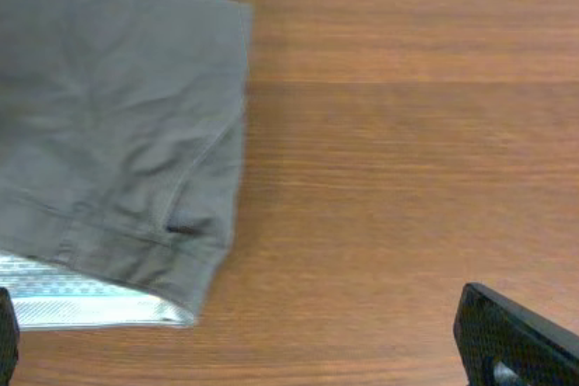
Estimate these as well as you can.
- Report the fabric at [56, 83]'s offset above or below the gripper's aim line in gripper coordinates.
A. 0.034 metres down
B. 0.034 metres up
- A.
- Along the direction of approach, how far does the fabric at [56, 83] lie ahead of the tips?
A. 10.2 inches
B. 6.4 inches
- A.
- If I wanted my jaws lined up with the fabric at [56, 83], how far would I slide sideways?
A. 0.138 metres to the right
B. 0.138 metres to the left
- B.
